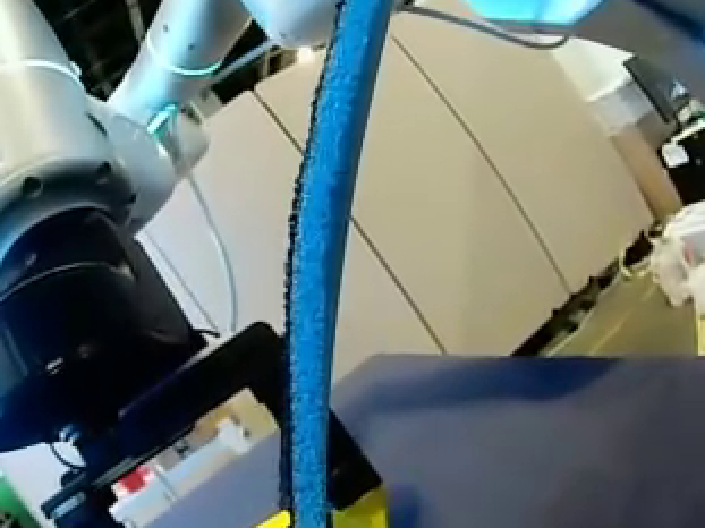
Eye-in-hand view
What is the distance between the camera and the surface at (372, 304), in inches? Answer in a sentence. The camera sees the surface at (372, 304) at a depth of 88.5 in.
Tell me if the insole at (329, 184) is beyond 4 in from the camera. no
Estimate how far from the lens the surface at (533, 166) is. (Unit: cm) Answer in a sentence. The distance between the lens and the surface at (533, 166) is 245.1 cm.
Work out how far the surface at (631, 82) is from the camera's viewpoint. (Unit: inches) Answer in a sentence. The surface at (631, 82) lies at roughly 85.2 in from the camera.
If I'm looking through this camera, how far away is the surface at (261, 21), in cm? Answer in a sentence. The surface at (261, 21) sits 35.8 cm from the camera.
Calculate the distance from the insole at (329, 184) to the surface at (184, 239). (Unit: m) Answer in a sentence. From the insole at (329, 184) to the surface at (184, 239) it is 2.213 m.
